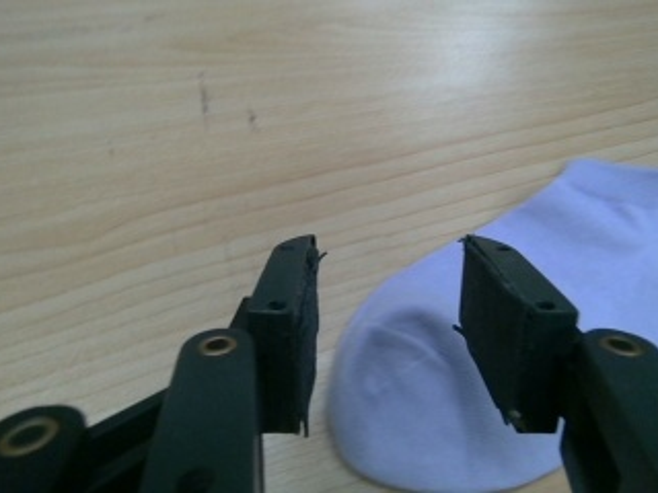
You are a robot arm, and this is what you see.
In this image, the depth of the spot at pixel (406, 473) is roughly 129 millimetres.
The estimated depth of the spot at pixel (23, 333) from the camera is 154 millimetres.
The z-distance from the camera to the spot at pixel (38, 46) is 232 millimetres.
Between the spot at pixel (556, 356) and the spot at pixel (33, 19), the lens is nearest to the spot at pixel (556, 356).
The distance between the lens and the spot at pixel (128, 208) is 181 millimetres.
